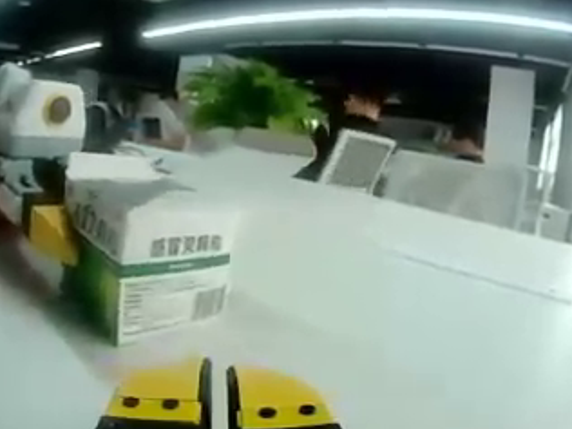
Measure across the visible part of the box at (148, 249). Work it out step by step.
Physical span ≈ 8.7 cm
Edges: (81, 249), (231, 251)
Apparent span = √((231 - 81)² + (251 - 249)²) = 150 px
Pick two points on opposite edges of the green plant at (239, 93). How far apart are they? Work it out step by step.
Physical span ≈ 32.9 cm
Edges: (187, 91), (315, 98)
Apparent span = √((315 - 187)² + (98 - 91)²) = 128 px
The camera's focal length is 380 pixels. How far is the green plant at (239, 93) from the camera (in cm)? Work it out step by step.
Distance = focal length · physical span / apparent span = 380 · 32.9 / 128 = 97.7 cm
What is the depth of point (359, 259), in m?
0.409
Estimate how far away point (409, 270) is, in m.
0.384
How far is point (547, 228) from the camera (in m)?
2.060
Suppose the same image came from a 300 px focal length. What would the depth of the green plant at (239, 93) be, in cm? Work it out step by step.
Distance = focal length · physical span / apparent span = 300 · 32.9 / 128 = 77.1 cm
